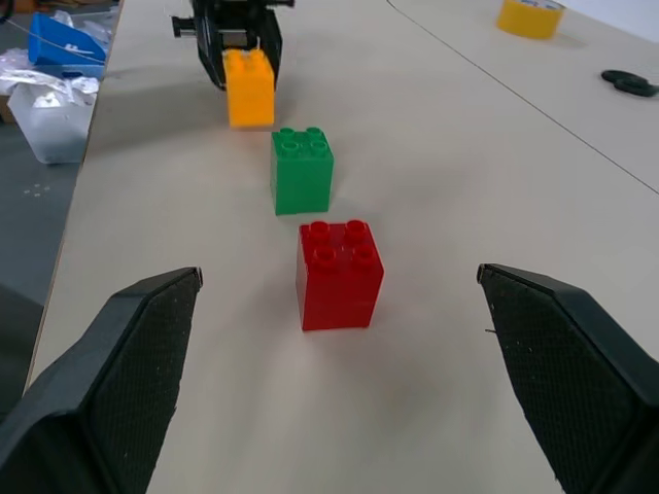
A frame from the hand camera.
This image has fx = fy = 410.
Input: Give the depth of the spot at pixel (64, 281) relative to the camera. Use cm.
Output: Roughly 18.7 cm from the viewpoint.
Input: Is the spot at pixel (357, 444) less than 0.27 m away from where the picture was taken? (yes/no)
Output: yes
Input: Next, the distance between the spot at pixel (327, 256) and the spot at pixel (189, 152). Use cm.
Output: My estimate is 16.0 cm.
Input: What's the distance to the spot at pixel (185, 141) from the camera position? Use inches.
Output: Looks like 11.1 in.
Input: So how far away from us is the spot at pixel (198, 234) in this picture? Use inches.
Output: Around 8.6 in.
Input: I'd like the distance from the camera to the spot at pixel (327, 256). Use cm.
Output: Estimated at 15.9 cm.
